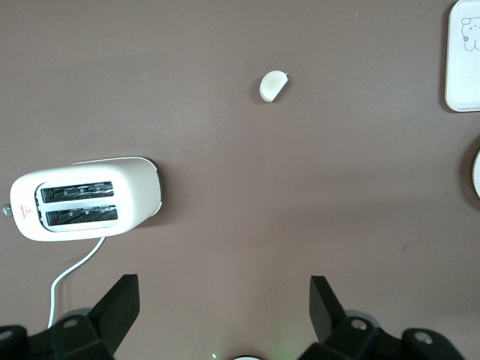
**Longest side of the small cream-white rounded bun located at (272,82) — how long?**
64 mm

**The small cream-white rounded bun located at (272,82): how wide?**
41 mm

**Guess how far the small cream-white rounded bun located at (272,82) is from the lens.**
590 mm

